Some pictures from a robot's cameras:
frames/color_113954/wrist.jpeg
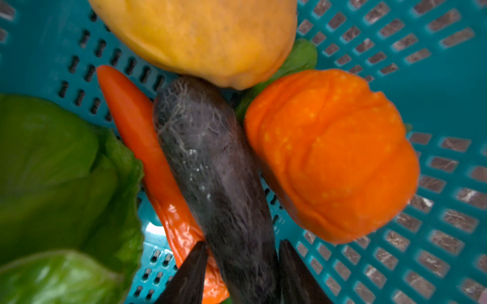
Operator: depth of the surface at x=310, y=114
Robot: roughly 6.2 cm
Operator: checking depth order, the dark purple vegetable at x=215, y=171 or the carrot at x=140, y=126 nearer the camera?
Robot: the dark purple vegetable
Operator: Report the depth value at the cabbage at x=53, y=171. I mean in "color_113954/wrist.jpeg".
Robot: roughly 6.2 cm
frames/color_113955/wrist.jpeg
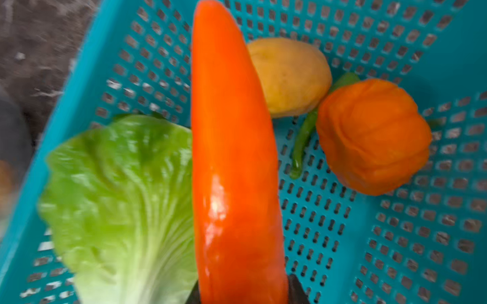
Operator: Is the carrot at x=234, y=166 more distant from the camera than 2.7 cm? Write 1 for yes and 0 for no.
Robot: 1
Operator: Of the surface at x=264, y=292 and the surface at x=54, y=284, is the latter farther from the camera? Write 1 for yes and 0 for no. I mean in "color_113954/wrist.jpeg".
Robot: 0
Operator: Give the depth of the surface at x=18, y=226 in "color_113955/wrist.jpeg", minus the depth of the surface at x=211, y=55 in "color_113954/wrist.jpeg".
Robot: 8.5 cm
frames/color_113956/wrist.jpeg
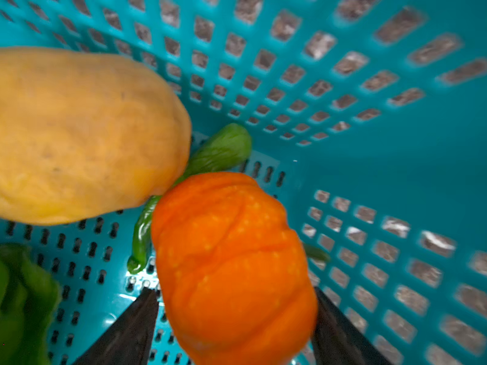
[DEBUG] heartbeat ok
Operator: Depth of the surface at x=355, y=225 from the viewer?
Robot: roughly 10.3 cm
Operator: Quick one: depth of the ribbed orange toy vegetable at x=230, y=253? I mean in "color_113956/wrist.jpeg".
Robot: roughly 6.2 cm
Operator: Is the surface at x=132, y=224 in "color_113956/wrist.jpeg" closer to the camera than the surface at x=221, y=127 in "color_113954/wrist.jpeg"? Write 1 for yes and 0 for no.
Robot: 0
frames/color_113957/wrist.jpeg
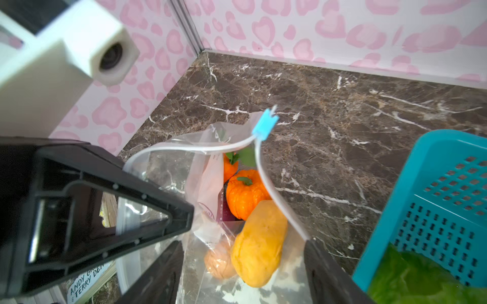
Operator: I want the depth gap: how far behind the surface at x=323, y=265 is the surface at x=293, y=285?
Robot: roughly 18.4 cm
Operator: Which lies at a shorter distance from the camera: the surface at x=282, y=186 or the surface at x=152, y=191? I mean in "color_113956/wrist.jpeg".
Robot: the surface at x=152, y=191
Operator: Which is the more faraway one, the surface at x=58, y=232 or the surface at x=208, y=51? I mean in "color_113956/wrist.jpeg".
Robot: the surface at x=58, y=232
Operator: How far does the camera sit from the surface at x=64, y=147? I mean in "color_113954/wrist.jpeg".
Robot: roughly 6.9 cm
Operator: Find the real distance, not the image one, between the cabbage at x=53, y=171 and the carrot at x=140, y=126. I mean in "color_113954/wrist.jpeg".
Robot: roughly 3.7 cm
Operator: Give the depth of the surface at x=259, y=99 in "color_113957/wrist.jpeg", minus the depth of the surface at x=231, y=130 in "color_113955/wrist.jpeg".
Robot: 37.7 cm
